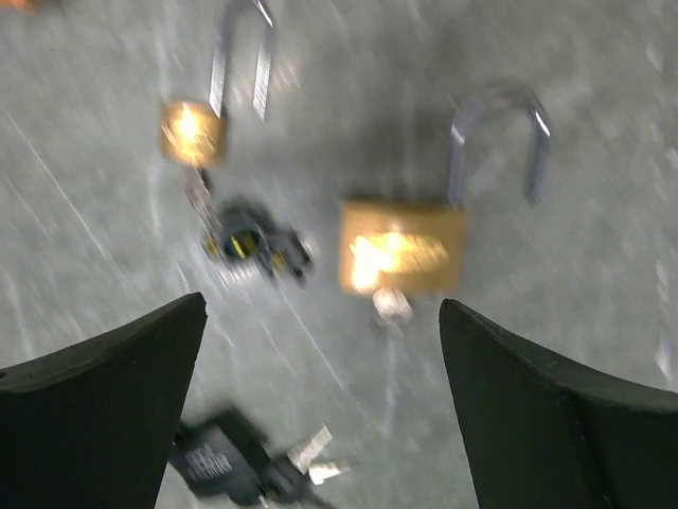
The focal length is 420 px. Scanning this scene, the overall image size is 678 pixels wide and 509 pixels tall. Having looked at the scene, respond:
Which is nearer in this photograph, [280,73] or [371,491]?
[280,73]

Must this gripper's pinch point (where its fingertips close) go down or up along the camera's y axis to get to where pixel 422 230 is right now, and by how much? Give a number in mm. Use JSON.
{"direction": "up", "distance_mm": 32}

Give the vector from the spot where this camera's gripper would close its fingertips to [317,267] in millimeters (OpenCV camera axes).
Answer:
(-6, -11, 95)

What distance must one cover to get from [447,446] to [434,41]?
0.873ft

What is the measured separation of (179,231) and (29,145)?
86 millimetres

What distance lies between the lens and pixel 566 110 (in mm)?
213

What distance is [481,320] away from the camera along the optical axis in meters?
0.119

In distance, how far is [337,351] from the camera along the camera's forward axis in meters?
0.267

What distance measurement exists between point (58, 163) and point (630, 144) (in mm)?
306

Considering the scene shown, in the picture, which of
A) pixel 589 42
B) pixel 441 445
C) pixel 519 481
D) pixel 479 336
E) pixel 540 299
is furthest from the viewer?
pixel 441 445

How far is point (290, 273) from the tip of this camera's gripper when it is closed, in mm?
98

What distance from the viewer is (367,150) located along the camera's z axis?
219 mm

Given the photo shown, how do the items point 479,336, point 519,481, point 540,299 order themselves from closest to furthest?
point 519,481
point 479,336
point 540,299

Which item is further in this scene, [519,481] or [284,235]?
[284,235]

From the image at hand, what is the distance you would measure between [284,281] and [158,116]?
0.111 metres

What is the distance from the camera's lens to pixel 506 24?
198 mm

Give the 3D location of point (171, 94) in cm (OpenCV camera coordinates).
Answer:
(-8.4, -8.1, 20.7)

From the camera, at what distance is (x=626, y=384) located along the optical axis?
7.9 cm

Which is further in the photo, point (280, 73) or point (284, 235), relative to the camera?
point (284, 235)

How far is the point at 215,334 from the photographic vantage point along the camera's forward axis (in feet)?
0.855

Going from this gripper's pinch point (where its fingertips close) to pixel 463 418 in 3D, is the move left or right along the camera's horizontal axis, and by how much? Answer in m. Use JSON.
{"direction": "right", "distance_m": 0.043}

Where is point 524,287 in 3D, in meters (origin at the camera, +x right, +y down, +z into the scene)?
(0.115, 0.019, 0.253)

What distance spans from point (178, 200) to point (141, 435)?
150 mm

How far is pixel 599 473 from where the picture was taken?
6.1 centimetres

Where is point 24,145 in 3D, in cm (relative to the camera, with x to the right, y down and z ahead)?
(-16.3, -5.8, 21.4)

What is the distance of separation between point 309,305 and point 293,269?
0.026 m

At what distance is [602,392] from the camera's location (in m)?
0.069
